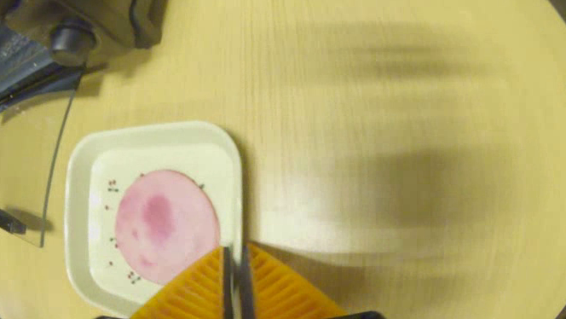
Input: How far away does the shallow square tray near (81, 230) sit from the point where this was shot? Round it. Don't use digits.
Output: Seven inches
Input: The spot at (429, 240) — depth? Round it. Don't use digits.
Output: Five inches
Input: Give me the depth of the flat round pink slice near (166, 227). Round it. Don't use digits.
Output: Six inches
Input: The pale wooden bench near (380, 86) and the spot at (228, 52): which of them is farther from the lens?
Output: The spot at (228, 52)
